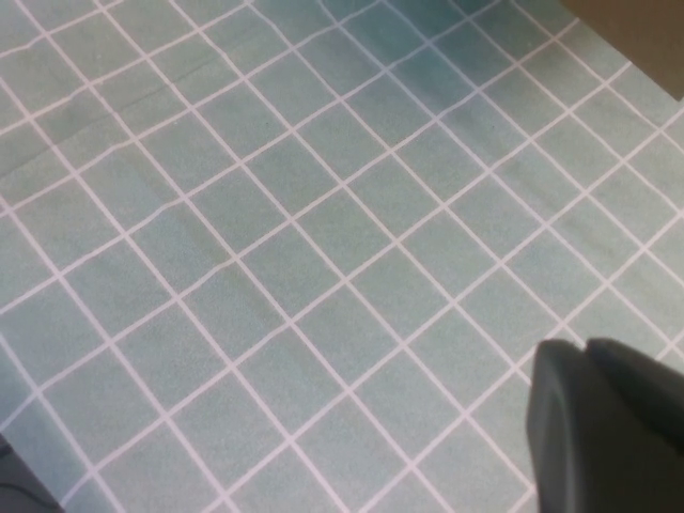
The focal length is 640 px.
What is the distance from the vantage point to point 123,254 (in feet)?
1.128

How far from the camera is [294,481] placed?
1.007ft

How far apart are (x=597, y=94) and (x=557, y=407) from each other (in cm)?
39.1

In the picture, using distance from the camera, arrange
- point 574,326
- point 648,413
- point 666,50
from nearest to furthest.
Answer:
point 648,413
point 666,50
point 574,326

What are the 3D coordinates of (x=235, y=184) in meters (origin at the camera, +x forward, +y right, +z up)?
(0.370, -0.056, 0.046)

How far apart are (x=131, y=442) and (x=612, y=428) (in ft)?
0.877

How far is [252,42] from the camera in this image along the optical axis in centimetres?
41.5

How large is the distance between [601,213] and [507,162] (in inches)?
2.48

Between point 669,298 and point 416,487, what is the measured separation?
185 millimetres

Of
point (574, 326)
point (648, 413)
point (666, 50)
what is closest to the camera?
point (648, 413)

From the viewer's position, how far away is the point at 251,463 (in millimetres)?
308

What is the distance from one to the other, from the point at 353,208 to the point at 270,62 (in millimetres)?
115

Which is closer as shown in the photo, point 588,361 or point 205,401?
point 588,361

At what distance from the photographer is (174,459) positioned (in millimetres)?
305

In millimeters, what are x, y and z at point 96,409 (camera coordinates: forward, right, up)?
(310, -113, -70)

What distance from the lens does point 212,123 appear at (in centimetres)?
38.5

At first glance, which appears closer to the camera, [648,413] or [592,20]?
[648,413]

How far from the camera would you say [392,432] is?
12.65 inches

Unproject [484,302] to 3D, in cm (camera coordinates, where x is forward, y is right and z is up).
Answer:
(35.7, 8.3, -2.2)

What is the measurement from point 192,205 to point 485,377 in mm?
184

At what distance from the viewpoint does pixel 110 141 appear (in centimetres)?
37.2

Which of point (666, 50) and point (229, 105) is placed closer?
point (666, 50)

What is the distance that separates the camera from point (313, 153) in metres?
0.385
